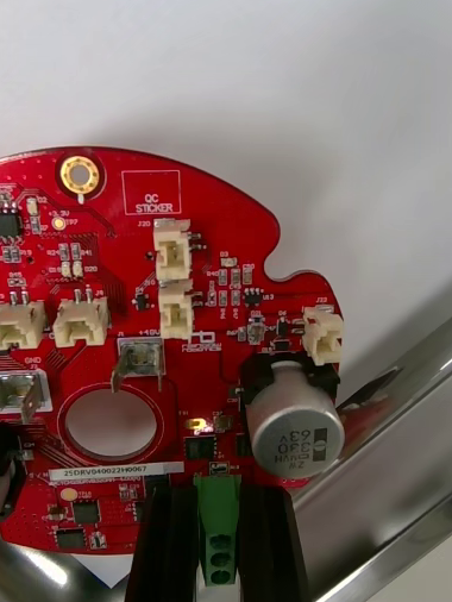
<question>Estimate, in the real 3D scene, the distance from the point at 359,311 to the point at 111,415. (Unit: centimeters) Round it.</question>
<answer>About 7 centimeters.</answer>
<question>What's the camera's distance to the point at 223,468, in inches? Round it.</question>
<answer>About 4 inches.</answer>
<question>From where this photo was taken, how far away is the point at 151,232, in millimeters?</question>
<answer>About 90 millimeters.</answer>
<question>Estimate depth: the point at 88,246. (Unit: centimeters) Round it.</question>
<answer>About 9 centimeters.</answer>
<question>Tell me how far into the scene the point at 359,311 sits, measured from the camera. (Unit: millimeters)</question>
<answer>About 123 millimeters.</answer>
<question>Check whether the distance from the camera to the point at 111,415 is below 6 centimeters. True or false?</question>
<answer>False.</answer>
